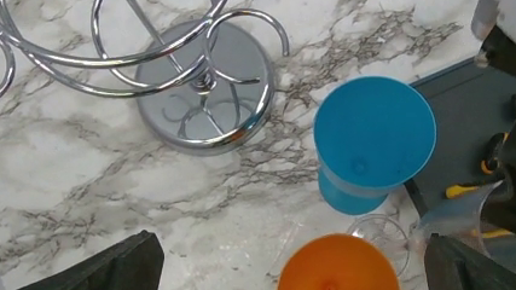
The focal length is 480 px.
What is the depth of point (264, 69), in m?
0.493
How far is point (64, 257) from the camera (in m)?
0.476
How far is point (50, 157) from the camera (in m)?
0.493
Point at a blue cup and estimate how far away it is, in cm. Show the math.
Location: (375, 125)
Edge pixels: (328, 95), (403, 182)
Size in pixels = sqrt((403 - 328)**2 + (182 - 95)**2) = 115 px
Physical size ~ 8.1 cm
Distance = focal length * physical size / size in pixels = 480 * 8.1 / 115 = 33.8 cm
